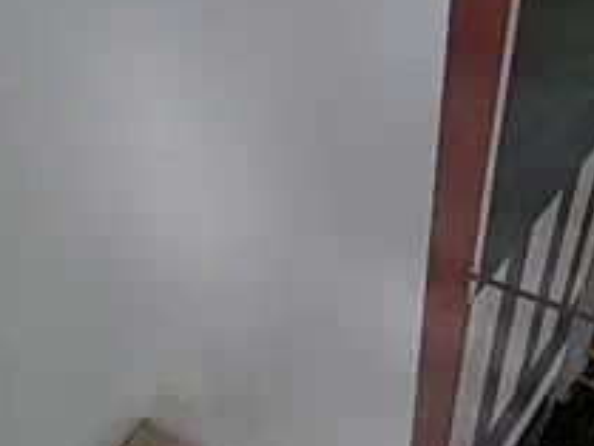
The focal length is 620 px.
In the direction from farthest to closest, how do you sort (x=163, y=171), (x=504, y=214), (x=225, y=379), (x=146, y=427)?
(x=504, y=214), (x=225, y=379), (x=146, y=427), (x=163, y=171)

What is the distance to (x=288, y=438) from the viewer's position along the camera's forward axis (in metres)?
0.47

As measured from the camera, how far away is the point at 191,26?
10.39 inches

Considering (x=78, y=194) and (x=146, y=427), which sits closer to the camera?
(x=78, y=194)

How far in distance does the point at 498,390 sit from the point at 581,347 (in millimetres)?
3098

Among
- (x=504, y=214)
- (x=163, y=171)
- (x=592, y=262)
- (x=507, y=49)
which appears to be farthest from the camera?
(x=592, y=262)

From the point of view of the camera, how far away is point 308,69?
0.34m

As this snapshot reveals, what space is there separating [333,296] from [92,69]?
0.27 metres

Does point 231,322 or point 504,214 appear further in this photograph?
point 504,214

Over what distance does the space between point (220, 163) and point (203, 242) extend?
42mm

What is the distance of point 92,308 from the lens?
10.41 inches

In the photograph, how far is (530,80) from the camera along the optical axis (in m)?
3.36

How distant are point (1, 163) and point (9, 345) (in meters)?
0.08

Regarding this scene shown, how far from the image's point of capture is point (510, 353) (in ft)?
16.39

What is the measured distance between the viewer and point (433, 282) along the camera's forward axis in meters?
3.14

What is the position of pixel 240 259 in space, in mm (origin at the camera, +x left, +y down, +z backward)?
(33, 21, -346)

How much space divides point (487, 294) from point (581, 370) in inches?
196.40

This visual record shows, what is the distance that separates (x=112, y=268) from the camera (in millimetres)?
267

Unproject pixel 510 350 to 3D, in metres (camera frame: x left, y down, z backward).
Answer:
(-1.626, 0.999, -4.972)

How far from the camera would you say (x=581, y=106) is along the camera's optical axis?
14.276 feet

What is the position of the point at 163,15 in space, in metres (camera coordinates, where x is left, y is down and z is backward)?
(0.055, -0.084, -0.249)

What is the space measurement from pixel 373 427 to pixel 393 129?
1.047 feet

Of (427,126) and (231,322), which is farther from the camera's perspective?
(427,126)
